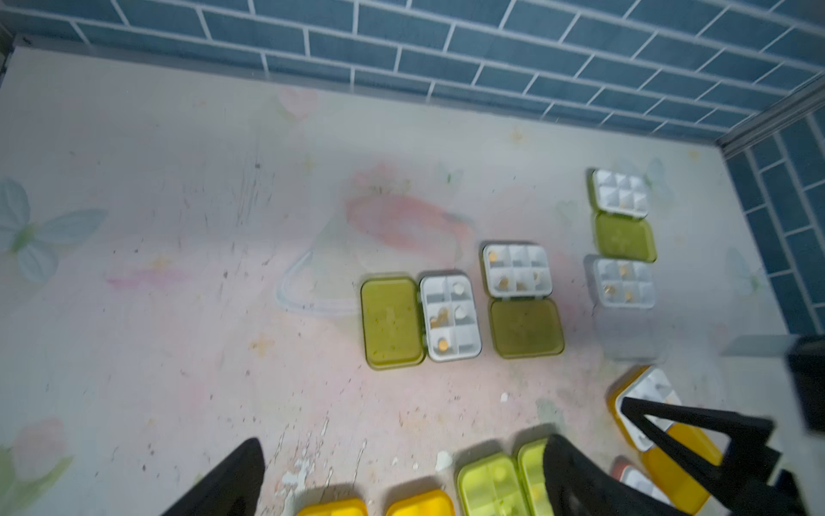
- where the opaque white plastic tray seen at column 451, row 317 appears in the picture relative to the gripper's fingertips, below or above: above
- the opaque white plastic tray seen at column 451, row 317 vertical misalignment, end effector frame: down by 10.6 centimeters
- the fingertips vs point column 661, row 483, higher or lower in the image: higher
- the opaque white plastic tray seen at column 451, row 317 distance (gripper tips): 25.1 centimeters
